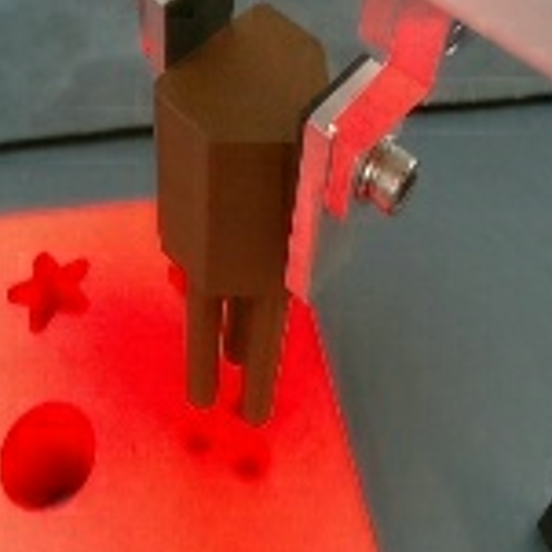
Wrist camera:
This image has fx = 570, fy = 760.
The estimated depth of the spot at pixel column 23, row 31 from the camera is 37.9 centimetres.
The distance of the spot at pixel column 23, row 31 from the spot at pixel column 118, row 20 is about 6.5 centimetres.
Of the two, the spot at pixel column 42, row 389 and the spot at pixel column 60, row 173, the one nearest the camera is the spot at pixel column 42, row 389.
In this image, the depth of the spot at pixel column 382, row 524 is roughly 26.0 centimetres.
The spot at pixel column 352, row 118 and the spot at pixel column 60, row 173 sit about 31.1 centimetres from each other.
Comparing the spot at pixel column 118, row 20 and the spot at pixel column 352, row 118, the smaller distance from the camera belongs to the spot at pixel column 352, row 118.
